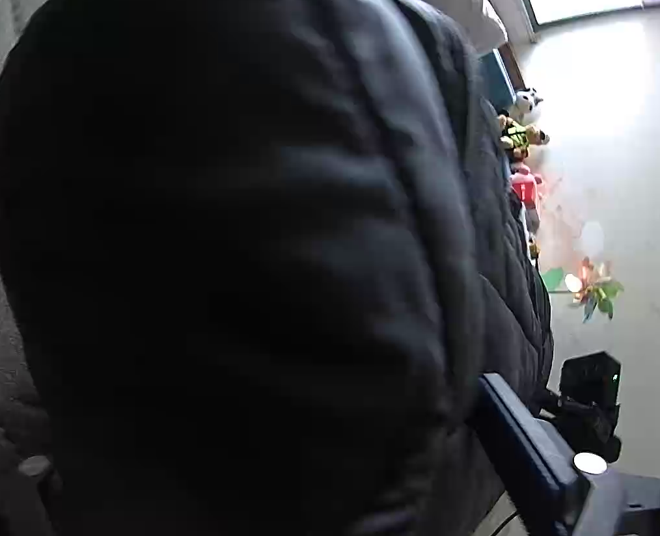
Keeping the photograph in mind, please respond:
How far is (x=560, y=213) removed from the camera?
2180mm

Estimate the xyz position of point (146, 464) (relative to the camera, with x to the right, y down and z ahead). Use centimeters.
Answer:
(-3.9, 4.3, 7.4)

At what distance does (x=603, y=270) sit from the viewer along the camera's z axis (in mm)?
1925

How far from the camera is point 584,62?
2.328m

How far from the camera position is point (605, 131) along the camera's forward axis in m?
2.120

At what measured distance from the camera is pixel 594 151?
2140mm

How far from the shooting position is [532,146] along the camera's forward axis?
2.428m

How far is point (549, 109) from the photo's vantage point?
2417mm

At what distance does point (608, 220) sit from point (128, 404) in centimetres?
256.4

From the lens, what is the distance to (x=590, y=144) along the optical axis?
2.167 m

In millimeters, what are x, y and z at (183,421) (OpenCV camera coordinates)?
(-30, 32, 75)

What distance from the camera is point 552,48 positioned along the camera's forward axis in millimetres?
2517

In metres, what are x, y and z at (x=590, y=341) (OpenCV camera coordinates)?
(1.433, 0.400, 1.876)
